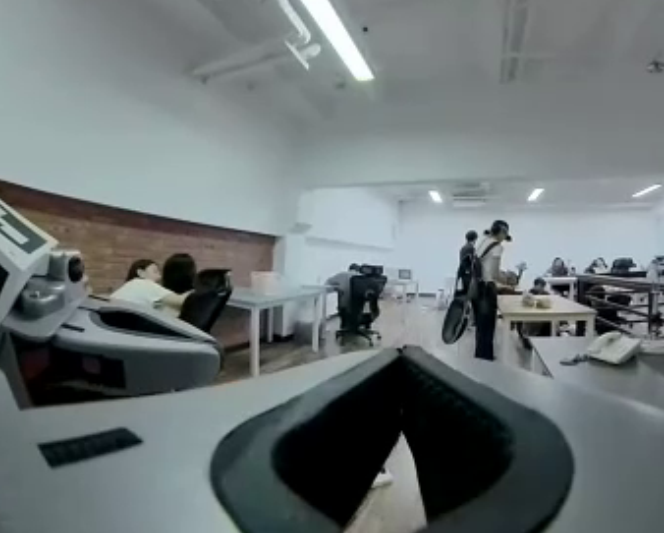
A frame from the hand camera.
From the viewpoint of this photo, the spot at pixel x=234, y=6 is 6.9 ft away.
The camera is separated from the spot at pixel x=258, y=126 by 11.6 ft.
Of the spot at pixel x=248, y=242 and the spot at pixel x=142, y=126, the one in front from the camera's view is the spot at pixel x=142, y=126.
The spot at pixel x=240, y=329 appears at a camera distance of 12.5 ft.
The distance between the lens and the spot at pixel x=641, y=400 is 1.9 ft.
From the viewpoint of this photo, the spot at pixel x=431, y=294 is 20.1 ft away.
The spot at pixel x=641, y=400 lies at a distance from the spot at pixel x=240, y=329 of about 12.6 ft.
